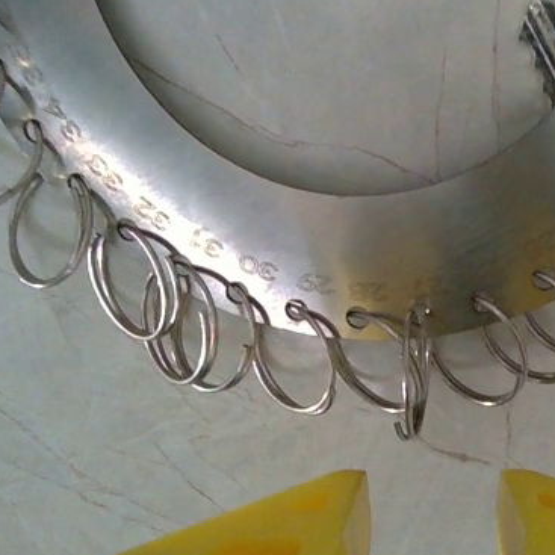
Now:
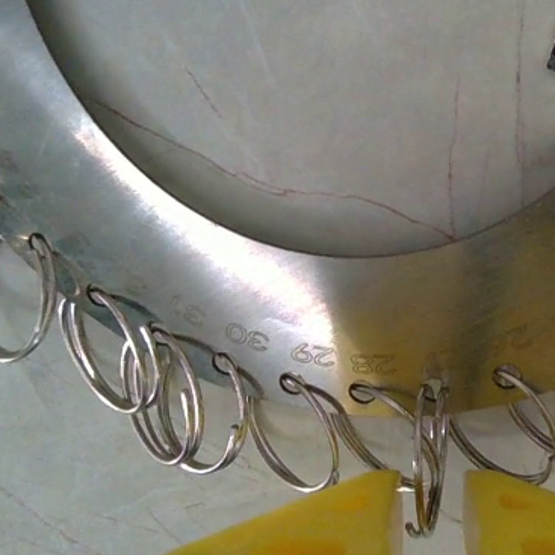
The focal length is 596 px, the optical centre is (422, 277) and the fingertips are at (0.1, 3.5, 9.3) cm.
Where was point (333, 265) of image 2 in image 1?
[334, 202]
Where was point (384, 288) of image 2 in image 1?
[377, 223]
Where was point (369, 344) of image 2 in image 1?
[364, 273]
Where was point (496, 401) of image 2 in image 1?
[473, 325]
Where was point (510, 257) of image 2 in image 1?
[484, 197]
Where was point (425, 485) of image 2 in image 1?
[410, 401]
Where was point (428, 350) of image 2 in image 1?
[415, 278]
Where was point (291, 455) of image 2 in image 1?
[290, 385]
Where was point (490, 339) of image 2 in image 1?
[468, 269]
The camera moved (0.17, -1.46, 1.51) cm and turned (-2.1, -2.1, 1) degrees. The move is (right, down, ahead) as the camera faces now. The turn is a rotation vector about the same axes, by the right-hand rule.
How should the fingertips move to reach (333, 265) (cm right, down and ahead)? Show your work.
In image 1: (334, 202)
Lens distortion: small
Without the rotation = (334, 202) rotated by (2.1, 2.1, -1) degrees = (354, 181)
Parallax in y = 181 - 265 = -84 px
Pixels from centre = 181 - 277 = -96 px
Depth = (focal length · move down - pixels from centre · move ahead) / parallax = (596 · (-1.46) - (-96) · 1.51) / (-84) = (-870.16 - (-144.96)) / (-84) = -725.2 / (-84) = 8.6 cm
Right of the camera = (x - centre x) · depth / focal length = (333 - 422) · 8.6 / 596 = -1.3 cm
Down from the camera = (y - centre y) · depth / focal length = (265 - 277) · 8.6 / 596 = -0.2 cm
Offset = (right, down, depth) - fingertips = (-1.3, -0.2, 8.6) - (0.1, 3.5, 9.3) = (-1.4, -3.7, -0.7) cm
Between the fingers? no
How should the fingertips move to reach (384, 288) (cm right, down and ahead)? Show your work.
In image 1: (377, 223)
Lens distortion: small
Without the rotation = (377, 223) rotated by (2.1, 2.1, -1) degrees = (398, 202)
Parallax in y = 202 - 288 = -86 px
Pixels from centre = 202 - 277 = -75 px
Depth = (focal length · move down - pixels from centre · move ahead) / parallax = (596 · (-1.46) - (-75) · 1.51) / (-86) = (-870.16 - (-113.25)) / (-86) = -756.91 / (-86) = 8.8 cm
Right of the camera = (x - centre x) · depth / focal length = (384 - 422) · 8.8 / 596 = -0.6 cm
Down from the camera = (y - centre y) · depth / focal length = (288 - 277) · 8.8 / 596 = 0.2 cm
Offset = (right, down, depth) - fingertips = (-0.6, 0.2, 8.8) - (0.1, 3.5, 9.3) = (-0.7, -3.3, -0.5) cm
Between the fingers? no
